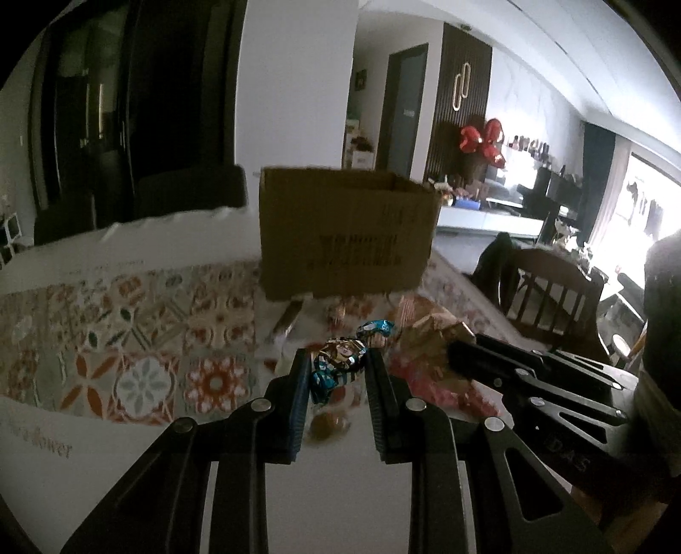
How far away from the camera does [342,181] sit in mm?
408

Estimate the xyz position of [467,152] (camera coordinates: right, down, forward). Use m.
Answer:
(1.313, -1.390, 2.150)

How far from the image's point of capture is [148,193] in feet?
1.93

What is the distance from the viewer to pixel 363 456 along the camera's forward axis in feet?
0.64

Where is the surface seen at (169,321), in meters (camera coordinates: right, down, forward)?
(-0.224, 0.042, 0.295)

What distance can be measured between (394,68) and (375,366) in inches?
148.58

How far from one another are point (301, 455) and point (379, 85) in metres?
3.98

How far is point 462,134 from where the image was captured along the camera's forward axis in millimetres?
2049

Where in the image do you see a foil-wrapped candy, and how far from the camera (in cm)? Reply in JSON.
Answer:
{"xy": [340, 360], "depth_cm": 12.3}

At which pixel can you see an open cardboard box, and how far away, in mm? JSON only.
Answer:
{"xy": [344, 230], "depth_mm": 306}

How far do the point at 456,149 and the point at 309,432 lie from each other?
2819 millimetres

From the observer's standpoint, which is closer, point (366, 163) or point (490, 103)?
point (490, 103)

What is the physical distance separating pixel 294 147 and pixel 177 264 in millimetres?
1112

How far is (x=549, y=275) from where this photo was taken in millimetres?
464

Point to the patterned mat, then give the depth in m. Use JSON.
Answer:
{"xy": [141, 333], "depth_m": 0.270}

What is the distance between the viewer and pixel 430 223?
32.7 centimetres

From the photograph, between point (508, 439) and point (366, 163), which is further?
point (366, 163)

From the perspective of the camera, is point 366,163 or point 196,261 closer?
point 196,261

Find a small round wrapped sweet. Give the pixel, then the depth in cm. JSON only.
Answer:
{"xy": [327, 421], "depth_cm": 20.6}

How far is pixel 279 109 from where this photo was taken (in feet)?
3.60

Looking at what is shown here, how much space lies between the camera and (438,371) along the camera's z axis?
14.0cm
